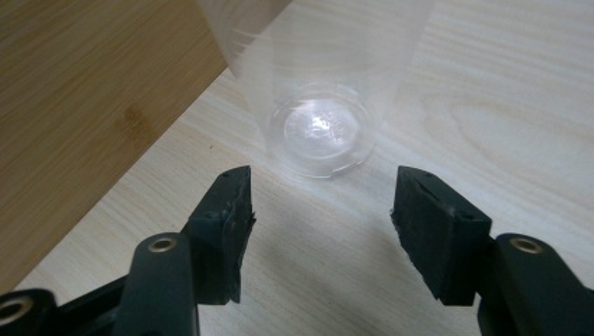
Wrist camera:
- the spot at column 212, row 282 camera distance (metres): 0.07
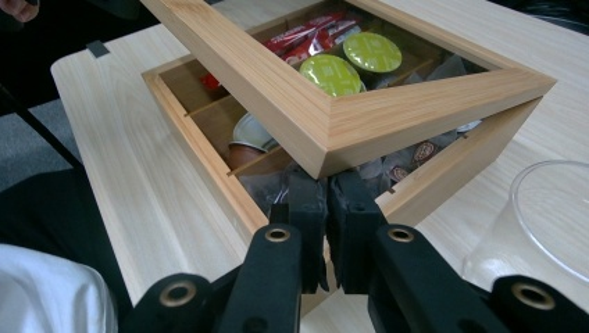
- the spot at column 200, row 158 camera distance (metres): 0.20
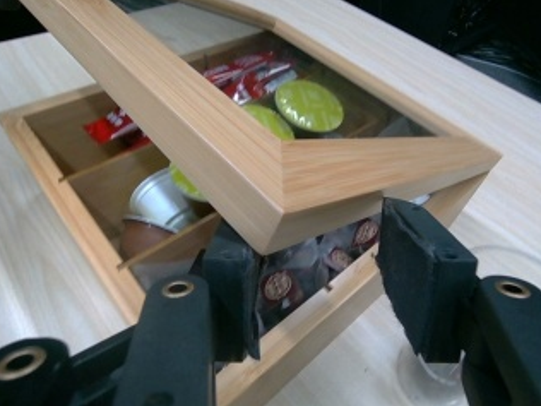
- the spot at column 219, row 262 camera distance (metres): 0.07
